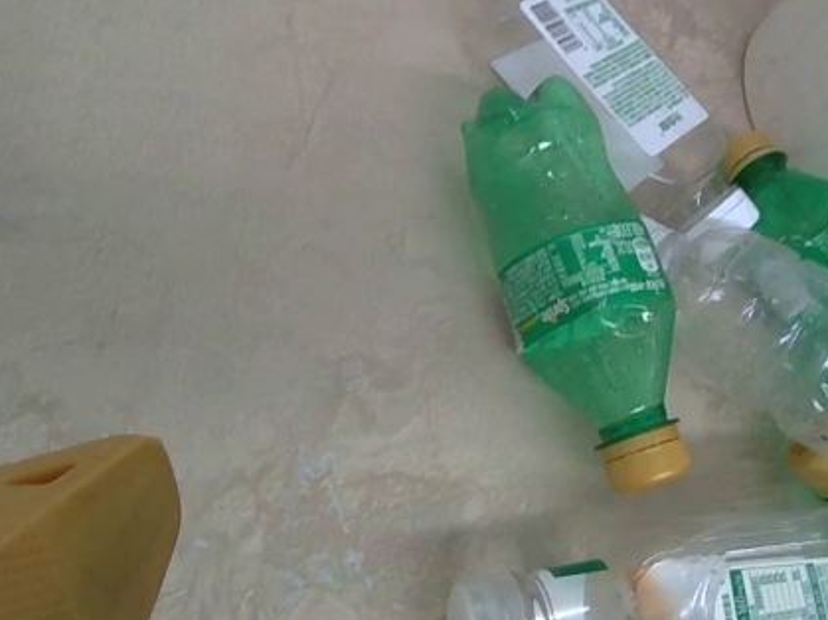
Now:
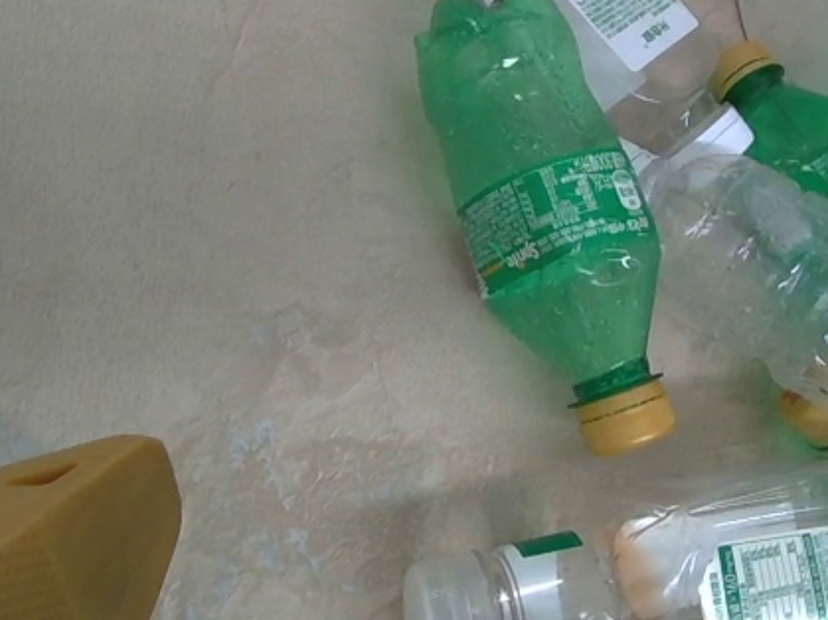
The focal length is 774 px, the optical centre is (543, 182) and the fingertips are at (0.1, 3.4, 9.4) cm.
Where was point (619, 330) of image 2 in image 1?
[640, 378]
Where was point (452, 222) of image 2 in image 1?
[492, 284]
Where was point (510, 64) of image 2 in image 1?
[545, 147]
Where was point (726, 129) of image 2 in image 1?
[734, 207]
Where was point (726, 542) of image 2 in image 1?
[736, 566]
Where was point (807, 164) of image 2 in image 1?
[809, 240]
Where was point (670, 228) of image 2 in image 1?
[685, 292]
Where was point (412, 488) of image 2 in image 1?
[454, 521]
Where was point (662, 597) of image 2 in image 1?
[679, 619]
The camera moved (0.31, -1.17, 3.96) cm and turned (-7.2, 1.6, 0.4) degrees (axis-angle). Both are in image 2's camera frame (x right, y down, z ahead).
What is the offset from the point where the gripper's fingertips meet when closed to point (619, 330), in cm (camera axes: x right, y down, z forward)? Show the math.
Same point in image 1: (640, 378)
Lens distortion: small
Without the rotation = (640, 378) rotated by (7.2, -1.6, -0.4) degrees = (617, 276)
Shift in y = 276 - 330 = -54 px
Pixels from centre = 276 - 182 = 94 px
Depth = (focal length * move down - pixels from centre * move ahead) / shift = (774 * (-1.17) - 94 * 3.96) / (-54) = (-905.58 - 372.24) / (-54) = -1277.82 / (-54) = 23.7 cm
Right of the camera = (x - centre x) * depth / focal length = (619 - 543) * 23.7 / 774 = 2.3 cm
Down from the camera = (y - centre y) * depth / focal length = (330 - 182) * 23.7 / 774 = 4.5 cm
From the fingertips = (right, down, depth) - fingertips = (2.3, 4.5, 23.7) - (0.1, 3.4, 9.4) = (2.2, 1.1, 14.3) cm
Between the fingers? no
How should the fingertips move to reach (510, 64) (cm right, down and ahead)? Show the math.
Same point in image 1: (545, 147)
Lens distortion: small, but there's too little parallax to triangulate reliably
Depth by eye ≈ 25.6 cm
Right of the camera = (x - centre x) * depth / focal length = (510 - 543) * 25.6 / 774 = -1.1 cm
Down from the camera = (y - centre y) * depth / focal length = (64 - 182) * 25.6 / 774 = -3.9 cm
From the fingertips = (right, down, depth) - fingertips = (-1.1, -3.9, 25.6) - (0.1, 3.4, 9.4) = (-1.2, -7.3, 16.2) cm
Between the fingers? no
